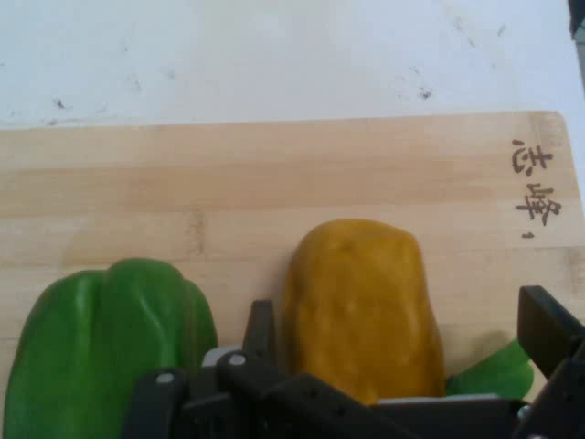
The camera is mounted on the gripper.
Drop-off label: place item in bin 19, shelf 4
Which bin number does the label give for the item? Bin 19
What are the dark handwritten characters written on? The wooden board
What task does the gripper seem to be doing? Picking up produce
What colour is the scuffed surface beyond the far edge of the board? White
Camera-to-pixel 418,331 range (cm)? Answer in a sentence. From the viewpoint of this photo, pixel 418,331 is 19.7 cm away.
